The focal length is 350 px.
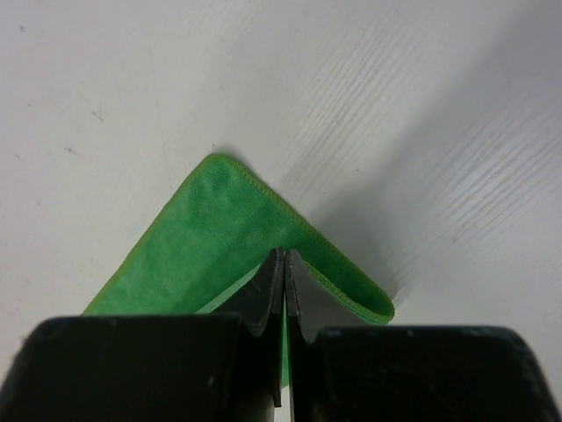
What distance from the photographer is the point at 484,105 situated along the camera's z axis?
0.597 ft

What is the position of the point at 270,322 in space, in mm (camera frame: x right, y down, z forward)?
(-4, 23, 75)

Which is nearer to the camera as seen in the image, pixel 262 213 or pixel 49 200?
pixel 262 213

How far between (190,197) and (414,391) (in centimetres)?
23.5

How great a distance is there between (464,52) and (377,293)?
0.488 ft

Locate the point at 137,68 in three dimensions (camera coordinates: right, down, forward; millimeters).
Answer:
(-103, -101, 234)

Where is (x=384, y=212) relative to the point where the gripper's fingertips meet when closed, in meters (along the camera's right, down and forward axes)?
(0.061, -0.020, 0.064)

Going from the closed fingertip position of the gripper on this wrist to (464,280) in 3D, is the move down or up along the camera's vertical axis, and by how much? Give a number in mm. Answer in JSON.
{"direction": "down", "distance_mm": 21}

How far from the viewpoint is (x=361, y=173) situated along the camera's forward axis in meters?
0.211

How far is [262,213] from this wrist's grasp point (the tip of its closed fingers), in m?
0.091

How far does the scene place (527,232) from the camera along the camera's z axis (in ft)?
0.634

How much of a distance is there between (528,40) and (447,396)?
203mm

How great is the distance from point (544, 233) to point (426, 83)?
4.19 inches

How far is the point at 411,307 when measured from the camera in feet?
0.741

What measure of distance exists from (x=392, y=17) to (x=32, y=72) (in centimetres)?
26.4

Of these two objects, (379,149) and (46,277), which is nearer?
(379,149)

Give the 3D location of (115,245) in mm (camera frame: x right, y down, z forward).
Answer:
(-144, 24, 286)

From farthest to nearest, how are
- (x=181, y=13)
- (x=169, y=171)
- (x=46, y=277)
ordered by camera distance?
(x=46, y=277) > (x=169, y=171) > (x=181, y=13)

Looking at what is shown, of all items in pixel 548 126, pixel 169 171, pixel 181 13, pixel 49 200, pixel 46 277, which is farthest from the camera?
pixel 46 277

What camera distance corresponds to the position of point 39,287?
331 mm

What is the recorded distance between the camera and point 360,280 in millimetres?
229

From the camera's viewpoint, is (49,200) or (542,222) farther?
(49,200)

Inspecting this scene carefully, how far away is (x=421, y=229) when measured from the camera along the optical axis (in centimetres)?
21.0

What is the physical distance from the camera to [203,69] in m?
0.221

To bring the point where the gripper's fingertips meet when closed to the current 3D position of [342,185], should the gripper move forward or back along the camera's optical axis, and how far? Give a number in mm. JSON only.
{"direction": "forward", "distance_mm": 67}

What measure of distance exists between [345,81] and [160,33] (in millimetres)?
126

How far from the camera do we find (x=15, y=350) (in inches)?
14.64
